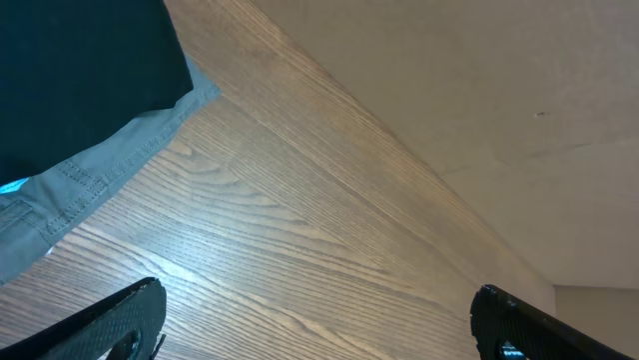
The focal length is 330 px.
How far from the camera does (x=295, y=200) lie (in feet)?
1.52

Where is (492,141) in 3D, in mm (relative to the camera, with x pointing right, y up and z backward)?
(300, 69, -563)

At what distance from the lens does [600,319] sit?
919mm

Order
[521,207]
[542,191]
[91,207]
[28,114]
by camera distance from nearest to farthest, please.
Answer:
[28,114]
[91,207]
[542,191]
[521,207]

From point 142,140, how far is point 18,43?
4.34 inches

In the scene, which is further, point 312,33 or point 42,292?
point 312,33

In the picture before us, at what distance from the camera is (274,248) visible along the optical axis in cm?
42.6

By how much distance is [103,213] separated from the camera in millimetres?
315

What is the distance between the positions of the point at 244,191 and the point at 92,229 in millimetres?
166

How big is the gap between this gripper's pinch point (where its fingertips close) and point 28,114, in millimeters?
215

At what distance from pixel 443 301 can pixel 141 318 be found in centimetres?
65.8

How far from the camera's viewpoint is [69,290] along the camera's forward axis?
0.945 feet

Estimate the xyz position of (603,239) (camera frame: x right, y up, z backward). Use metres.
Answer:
(0.627, -0.129, -0.711)

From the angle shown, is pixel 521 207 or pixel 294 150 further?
pixel 521 207

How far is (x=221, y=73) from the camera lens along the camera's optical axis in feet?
1.40

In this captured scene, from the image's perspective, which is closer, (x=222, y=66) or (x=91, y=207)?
(x=91, y=207)

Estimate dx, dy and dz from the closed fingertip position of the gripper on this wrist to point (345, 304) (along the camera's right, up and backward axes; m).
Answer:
(0.039, -0.150, -0.388)

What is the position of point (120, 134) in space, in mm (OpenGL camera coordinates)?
(-175, 41, -282)

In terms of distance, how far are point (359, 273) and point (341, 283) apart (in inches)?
1.60

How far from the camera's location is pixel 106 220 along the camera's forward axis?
316 millimetres

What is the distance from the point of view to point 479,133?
0.56 m

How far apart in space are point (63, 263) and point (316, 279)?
0.29 metres

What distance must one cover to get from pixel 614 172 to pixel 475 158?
0.694 feet

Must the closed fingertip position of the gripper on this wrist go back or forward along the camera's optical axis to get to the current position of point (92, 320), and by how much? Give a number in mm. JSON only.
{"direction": "back", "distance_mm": 29}

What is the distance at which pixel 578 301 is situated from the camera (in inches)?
38.30

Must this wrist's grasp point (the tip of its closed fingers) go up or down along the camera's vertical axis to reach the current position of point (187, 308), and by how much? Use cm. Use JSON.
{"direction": "down", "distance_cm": 10.3}

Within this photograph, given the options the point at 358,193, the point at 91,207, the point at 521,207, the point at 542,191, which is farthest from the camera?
the point at 521,207
